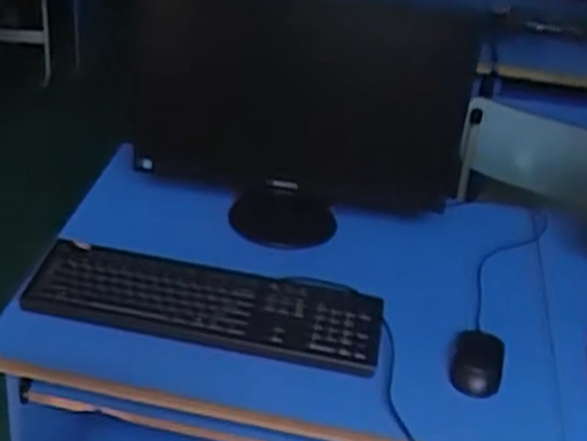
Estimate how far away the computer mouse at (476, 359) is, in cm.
108.6
